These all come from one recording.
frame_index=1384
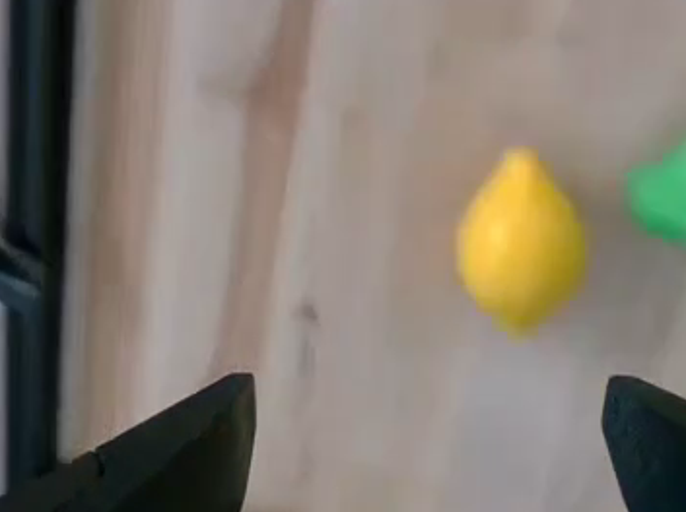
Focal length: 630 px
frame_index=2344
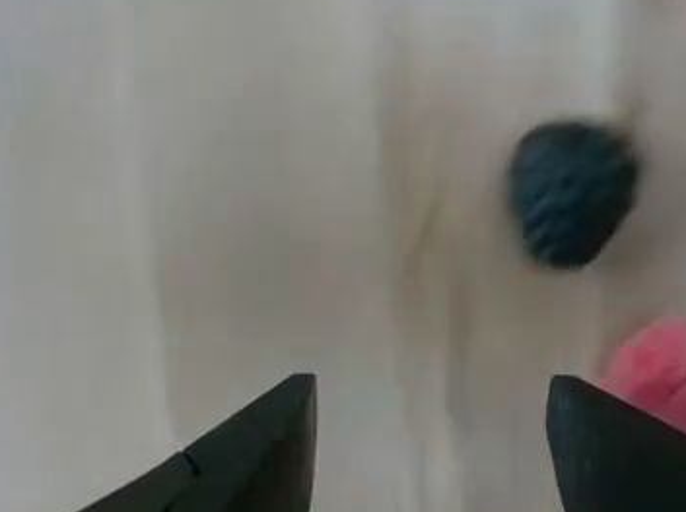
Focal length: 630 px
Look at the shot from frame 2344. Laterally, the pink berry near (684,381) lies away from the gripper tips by 4.7 centimeters right.
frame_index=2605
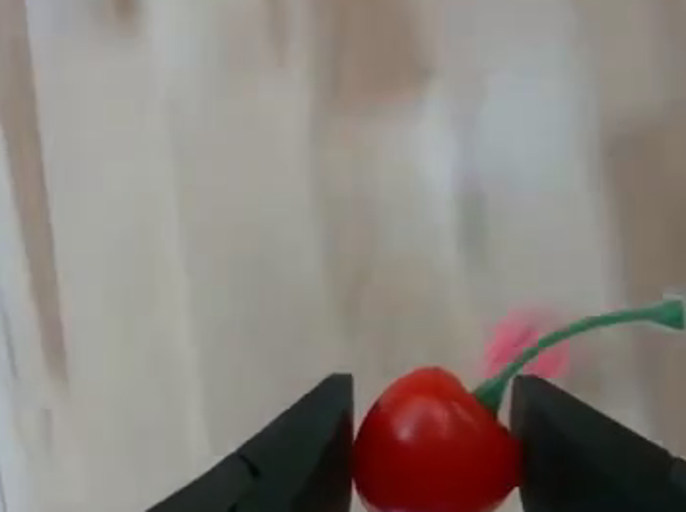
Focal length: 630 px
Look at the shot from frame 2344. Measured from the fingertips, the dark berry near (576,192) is 4.4 centimeters away.
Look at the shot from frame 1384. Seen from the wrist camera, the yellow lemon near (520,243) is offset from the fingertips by 3.3 centimeters right.
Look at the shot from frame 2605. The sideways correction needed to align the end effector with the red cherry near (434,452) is 0.3 centimeters left.
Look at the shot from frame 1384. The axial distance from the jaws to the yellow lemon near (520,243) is 10.5 centimeters.
